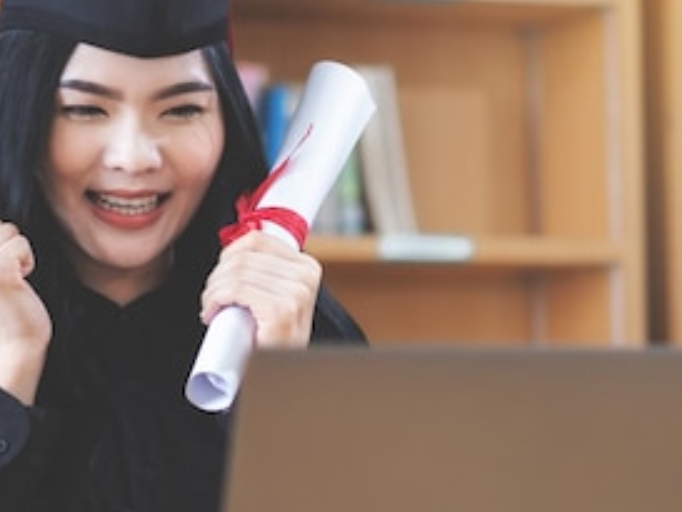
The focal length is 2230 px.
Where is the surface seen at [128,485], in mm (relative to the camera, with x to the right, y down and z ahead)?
(-189, 204, 1976)

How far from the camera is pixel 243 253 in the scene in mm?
1827

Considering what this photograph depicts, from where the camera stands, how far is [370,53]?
12.5 ft

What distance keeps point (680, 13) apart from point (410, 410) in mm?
2762

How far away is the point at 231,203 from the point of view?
209 centimetres

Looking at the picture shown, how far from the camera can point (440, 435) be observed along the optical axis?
3.33ft

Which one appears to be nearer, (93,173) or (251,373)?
(251,373)

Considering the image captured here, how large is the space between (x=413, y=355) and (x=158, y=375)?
108cm

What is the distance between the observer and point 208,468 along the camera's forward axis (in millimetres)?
2009

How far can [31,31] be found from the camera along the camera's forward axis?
1.97m

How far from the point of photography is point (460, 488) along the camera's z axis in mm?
1031

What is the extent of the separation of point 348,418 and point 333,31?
112 inches

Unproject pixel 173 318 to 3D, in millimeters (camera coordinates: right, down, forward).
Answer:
(-156, 58, 2070)

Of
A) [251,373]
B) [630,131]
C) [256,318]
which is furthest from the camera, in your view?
[630,131]

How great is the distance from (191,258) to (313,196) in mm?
256

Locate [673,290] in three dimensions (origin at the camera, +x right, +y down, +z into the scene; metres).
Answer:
(0.54, 0.06, 3.66)

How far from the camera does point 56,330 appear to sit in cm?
199

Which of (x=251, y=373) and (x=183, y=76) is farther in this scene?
(x=183, y=76)

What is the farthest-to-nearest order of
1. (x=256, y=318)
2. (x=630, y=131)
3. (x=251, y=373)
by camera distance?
(x=630, y=131), (x=256, y=318), (x=251, y=373)

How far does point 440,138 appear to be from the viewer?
3.89 m

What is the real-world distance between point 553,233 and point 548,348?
9.27 ft

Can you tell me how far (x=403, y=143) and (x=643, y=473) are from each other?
110 inches
